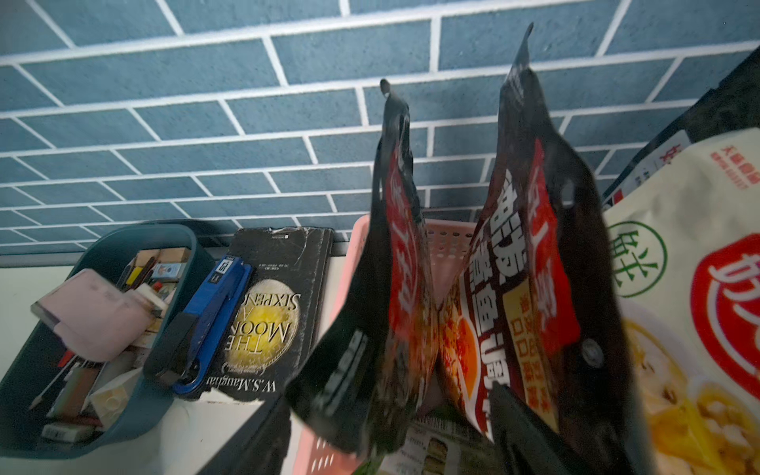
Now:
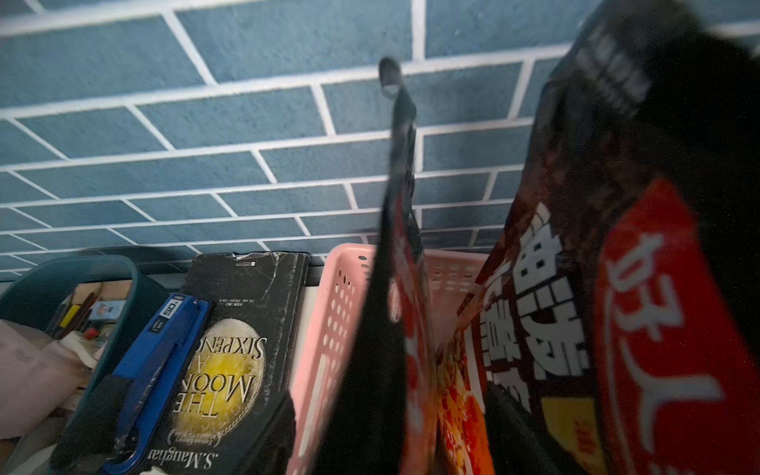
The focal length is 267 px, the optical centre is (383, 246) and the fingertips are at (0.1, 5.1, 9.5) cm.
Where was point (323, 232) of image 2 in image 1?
[347, 209]
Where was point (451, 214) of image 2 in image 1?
[455, 195]
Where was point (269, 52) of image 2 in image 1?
[329, 64]
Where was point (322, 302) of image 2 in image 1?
[349, 268]
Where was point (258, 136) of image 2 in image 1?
[310, 125]
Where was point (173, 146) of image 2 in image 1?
[244, 131]
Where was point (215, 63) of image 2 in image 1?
[290, 71]
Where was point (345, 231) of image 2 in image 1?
[366, 209]
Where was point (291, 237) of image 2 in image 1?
[320, 213]
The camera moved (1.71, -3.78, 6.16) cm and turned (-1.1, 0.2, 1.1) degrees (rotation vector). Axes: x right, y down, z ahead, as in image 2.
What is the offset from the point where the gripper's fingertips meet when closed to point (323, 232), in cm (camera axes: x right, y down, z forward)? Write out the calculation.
Same point in image 1: (347, 209)
Lens distortion: small, but non-square pixels can throw off triangulation
Depth ≈ 29.8 cm
Right of the camera = (x - centre x) × depth / focal length = (323 - 383) × 29.8 / 267 = -6.7 cm
Down from the camera = (y - centre y) × depth / focal length = (232 - 246) × 29.8 / 267 = -1.6 cm
Offset = (right, down, depth) - fingertips = (-6.7, -1.6, 29.8) - (0.1, 5.1, 9.5) = (-6.8, -6.7, 20.3) cm
Would the fingertips close on that exact spot? no
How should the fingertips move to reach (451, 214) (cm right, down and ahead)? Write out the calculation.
Same point in image 1: (455, 195)
Lens distortion: small, but non-square pixels can throw off triangulation
Depth ≈ 27.1 cm
Right of the camera ≈ 6.9 cm
Down from the camera ≈ -3.0 cm
Offset = (right, down, depth) - fingertips = (6.9, -3.0, 27.1) - (0.1, 5.1, 9.5) = (6.8, -8.1, 17.6) cm
Would the fingertips close on that exact spot? no
